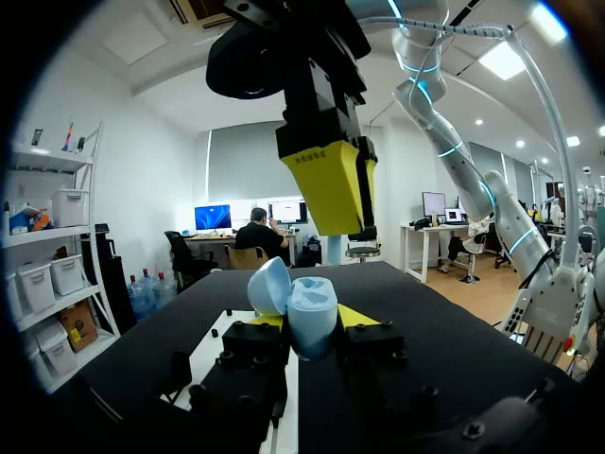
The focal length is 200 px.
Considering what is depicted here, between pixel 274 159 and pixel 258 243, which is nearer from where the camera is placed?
pixel 258 243

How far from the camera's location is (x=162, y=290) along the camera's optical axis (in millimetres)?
1444

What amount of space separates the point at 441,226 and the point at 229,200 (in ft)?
9.67

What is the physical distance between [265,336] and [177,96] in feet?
8.93

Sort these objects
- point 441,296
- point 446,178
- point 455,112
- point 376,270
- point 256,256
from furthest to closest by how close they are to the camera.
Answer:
point 446,178, point 455,112, point 256,256, point 376,270, point 441,296

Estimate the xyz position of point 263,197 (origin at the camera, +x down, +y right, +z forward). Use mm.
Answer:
(-482, -698, 2778)

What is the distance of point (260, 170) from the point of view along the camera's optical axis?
2.76 m

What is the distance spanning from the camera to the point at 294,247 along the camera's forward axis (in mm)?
2605

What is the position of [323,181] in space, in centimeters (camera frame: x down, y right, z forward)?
(-1.8, 0.4, 7.1)

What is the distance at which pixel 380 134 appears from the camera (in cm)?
281.7

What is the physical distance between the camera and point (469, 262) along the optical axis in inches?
81.99

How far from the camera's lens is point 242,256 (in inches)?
63.42

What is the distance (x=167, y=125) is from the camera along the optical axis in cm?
194.3

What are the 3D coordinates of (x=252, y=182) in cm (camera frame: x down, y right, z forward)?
(-71.0, -86.1, 276.2)

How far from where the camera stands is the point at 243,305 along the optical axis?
1.343 feet

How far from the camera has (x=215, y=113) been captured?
220.0 centimetres

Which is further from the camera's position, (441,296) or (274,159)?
(274,159)

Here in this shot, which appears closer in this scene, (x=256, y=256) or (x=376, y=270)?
(x=376, y=270)

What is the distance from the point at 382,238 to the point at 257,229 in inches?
77.74

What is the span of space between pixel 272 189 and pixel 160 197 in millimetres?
1606

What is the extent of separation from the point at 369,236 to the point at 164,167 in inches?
107.69

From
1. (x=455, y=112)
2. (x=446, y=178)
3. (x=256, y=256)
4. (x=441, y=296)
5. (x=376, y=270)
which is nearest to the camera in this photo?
(x=441, y=296)

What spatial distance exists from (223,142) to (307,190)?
3295mm
